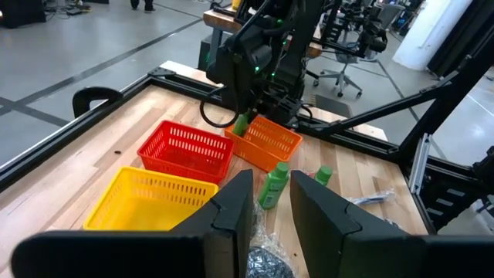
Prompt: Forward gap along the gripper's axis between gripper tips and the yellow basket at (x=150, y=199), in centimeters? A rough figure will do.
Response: 25 centimeters

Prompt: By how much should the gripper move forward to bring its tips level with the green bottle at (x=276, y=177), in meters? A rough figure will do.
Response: 0.27 meters

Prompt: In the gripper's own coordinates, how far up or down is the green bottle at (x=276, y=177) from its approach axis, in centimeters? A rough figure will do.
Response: 14 centimeters down

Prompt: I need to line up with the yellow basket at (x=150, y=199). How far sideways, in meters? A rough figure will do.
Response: 0.17 meters left

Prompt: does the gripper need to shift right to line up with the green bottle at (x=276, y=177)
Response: yes

